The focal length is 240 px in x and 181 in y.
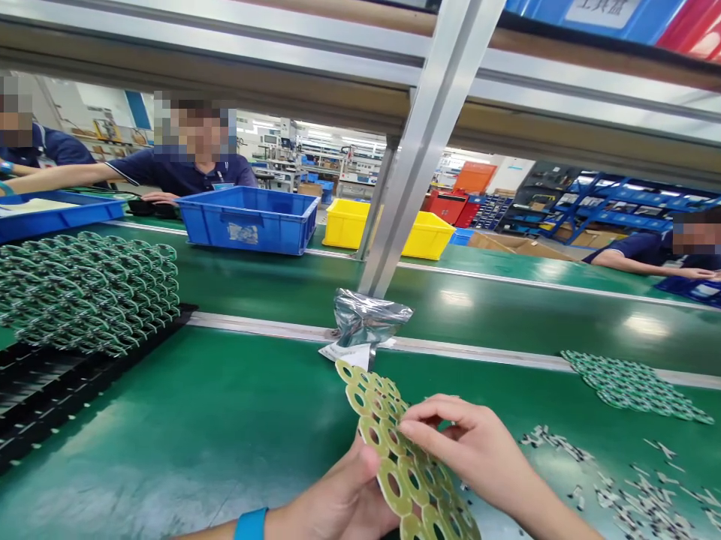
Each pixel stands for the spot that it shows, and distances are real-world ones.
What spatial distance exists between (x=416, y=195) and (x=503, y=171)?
585.1 cm

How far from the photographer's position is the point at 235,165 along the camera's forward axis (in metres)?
1.060

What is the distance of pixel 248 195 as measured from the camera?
101.8cm

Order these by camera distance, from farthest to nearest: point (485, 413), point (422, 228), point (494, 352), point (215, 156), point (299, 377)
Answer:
point (215, 156) > point (422, 228) > point (494, 352) > point (299, 377) > point (485, 413)

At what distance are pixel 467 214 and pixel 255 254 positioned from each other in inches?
212.97

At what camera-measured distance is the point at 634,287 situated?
116.6 centimetres

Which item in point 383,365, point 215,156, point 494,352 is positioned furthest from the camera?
point 215,156

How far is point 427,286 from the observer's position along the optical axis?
215.7 cm

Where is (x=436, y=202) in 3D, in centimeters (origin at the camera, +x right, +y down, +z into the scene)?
(150.4, -175.1, 470.6)

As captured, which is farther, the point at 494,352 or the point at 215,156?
the point at 215,156

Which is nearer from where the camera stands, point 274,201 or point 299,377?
point 299,377

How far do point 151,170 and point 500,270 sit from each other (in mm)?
1566

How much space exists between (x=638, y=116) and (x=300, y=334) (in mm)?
546

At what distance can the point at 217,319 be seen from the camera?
1.425 feet

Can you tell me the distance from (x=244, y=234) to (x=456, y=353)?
0.676m

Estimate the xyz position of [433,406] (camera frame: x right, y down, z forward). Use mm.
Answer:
(66, 165, 211)

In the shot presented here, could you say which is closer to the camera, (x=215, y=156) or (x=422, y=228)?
(x=422, y=228)

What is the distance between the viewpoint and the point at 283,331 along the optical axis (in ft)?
1.398

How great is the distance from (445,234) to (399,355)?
645 millimetres

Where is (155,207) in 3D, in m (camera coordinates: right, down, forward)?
(-0.785, -0.317, 0.907)

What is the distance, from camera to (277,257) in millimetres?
758

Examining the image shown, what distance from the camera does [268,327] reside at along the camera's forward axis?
0.428 metres

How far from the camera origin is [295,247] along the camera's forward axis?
2.414ft
